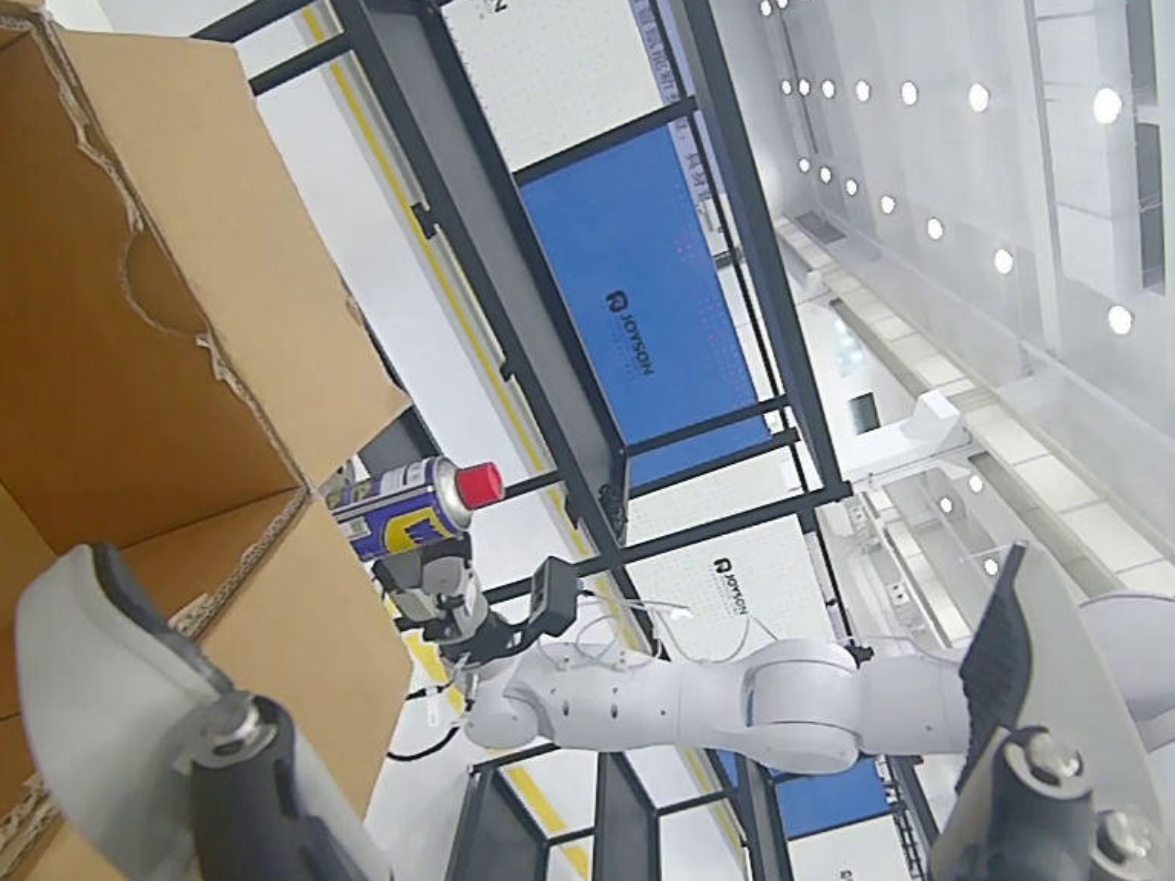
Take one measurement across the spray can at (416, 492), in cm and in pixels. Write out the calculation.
True size ≈ 6.7 cm
Opposite edges: (408, 464), (430, 542)
Size in the image = sqrt((430 - 408)^2 + (542 - 464)^2) = 81 px
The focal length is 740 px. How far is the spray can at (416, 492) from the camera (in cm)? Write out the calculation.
Distance from the camera = focal length * true size / size in the image = 740 * 6.7 / 81 = 61.2 cm
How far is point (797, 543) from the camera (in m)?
3.774
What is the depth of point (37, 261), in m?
0.319
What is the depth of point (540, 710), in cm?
70.2
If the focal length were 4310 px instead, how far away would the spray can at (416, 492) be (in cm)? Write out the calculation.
Distance from the camera = focal length * true size / size in the image = 4310 * 6.7 / 81 = 356.5 cm
